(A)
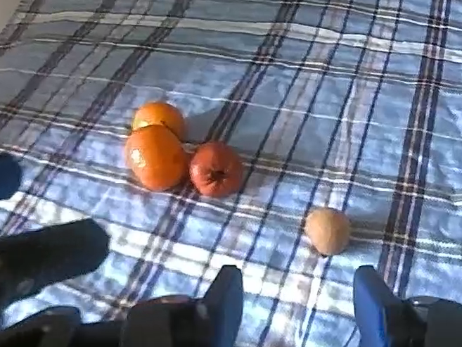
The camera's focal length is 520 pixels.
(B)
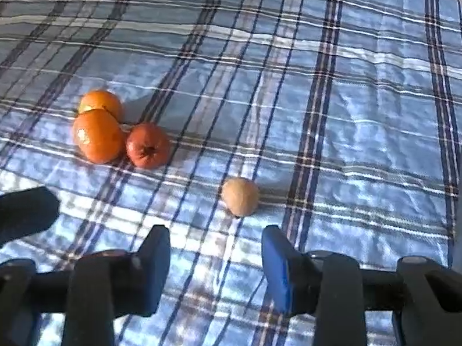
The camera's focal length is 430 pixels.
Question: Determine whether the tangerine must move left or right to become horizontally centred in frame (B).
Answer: right

